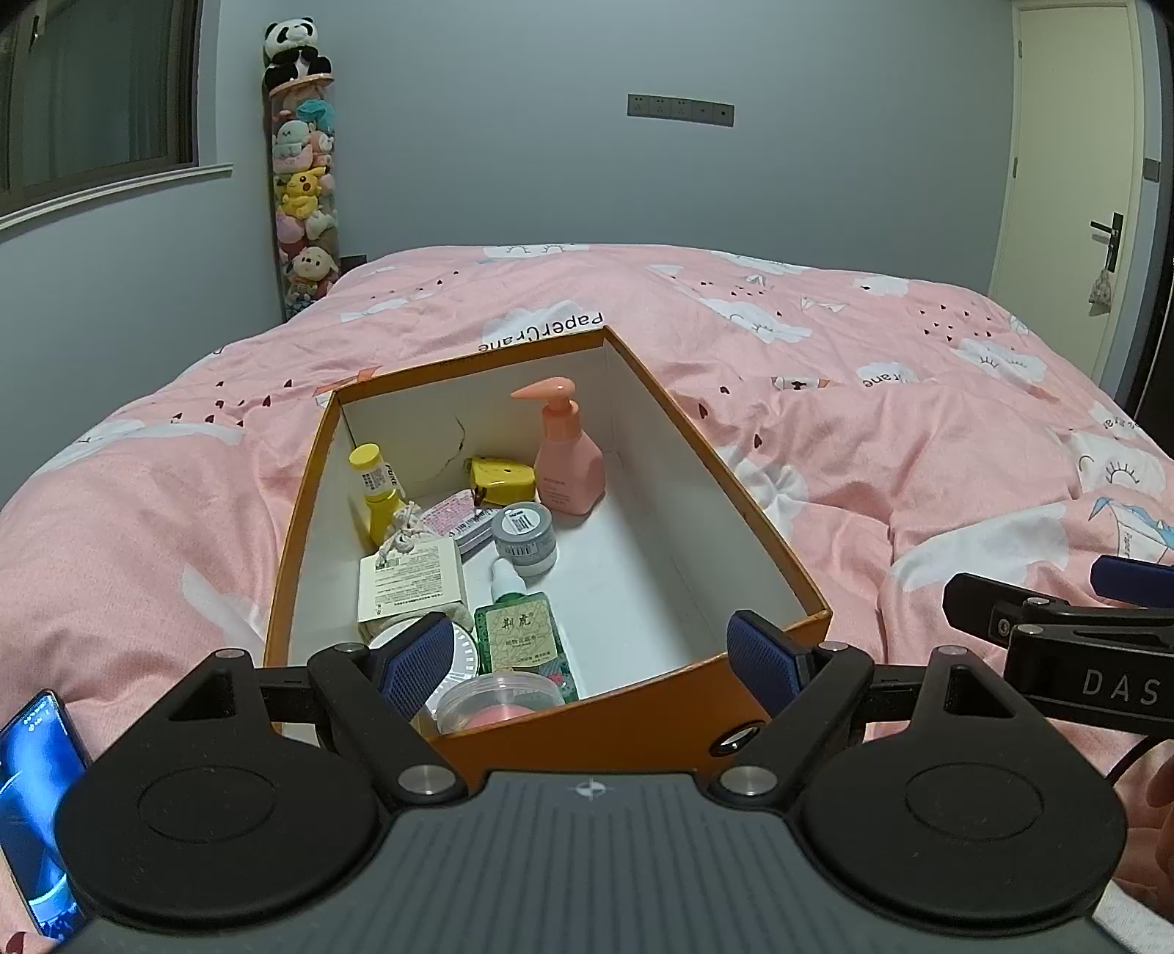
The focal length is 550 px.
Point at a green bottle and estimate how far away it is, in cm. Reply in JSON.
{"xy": [515, 630], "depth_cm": 28.2}
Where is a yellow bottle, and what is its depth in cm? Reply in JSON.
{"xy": [381, 488], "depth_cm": 34.7}
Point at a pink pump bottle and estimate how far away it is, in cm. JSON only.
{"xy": [569, 468], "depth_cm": 37.1}
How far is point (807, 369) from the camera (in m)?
0.68
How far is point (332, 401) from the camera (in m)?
0.34
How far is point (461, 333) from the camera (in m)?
0.69
